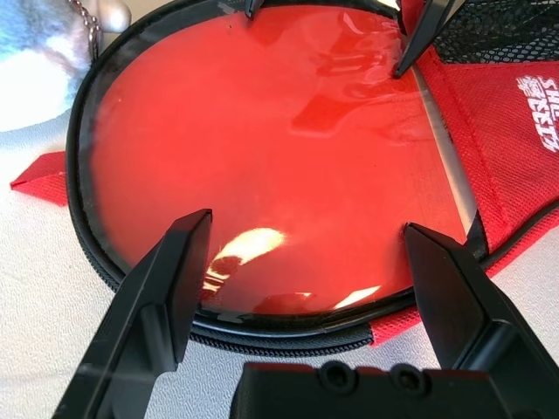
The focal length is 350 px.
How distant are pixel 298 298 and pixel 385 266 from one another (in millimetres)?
35

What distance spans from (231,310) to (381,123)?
0.10 meters

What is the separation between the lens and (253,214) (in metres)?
0.14

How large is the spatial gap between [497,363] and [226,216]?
98mm

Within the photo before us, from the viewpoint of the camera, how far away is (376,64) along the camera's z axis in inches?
6.71

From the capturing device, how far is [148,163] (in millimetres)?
146

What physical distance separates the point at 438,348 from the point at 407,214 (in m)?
0.06

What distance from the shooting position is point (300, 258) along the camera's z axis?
131mm

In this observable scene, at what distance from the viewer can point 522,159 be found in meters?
0.15

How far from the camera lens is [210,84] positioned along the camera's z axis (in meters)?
0.17

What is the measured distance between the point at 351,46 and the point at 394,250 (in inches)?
4.24

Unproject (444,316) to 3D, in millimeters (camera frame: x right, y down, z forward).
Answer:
(46, 29, 96)

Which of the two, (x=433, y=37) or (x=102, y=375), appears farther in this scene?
(x=433, y=37)

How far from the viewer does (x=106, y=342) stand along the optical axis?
6.7cm

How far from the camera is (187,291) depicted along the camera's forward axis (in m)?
0.09

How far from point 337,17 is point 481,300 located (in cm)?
16.2

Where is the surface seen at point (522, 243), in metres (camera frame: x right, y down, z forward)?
(0.100, 0.013, 0.140)

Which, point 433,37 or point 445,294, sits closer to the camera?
point 445,294

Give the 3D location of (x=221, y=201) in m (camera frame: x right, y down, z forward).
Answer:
(-0.024, -0.004, 0.141)

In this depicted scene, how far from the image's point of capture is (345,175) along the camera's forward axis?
14.7 cm

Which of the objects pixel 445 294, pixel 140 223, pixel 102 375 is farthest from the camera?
pixel 140 223

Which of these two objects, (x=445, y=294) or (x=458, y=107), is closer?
(x=445, y=294)

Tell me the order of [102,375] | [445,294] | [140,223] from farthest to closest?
[140,223], [445,294], [102,375]
